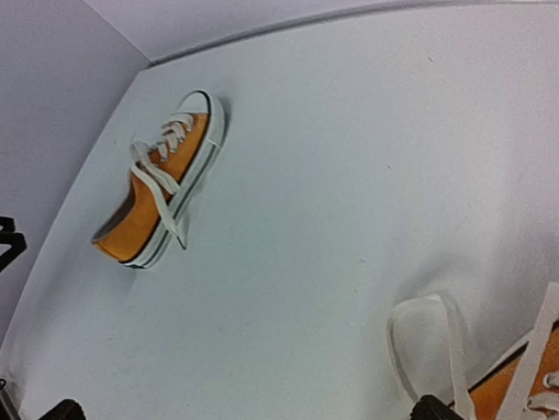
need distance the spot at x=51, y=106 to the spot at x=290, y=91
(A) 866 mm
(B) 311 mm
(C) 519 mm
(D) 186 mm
C
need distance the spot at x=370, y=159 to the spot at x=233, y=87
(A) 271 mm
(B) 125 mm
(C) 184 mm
A
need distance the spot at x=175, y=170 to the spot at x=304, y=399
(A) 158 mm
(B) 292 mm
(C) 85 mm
B
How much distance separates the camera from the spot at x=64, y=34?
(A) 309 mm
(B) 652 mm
B
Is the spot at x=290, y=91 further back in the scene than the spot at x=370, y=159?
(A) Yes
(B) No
A
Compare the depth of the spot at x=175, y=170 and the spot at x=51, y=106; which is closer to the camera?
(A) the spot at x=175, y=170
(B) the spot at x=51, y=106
A
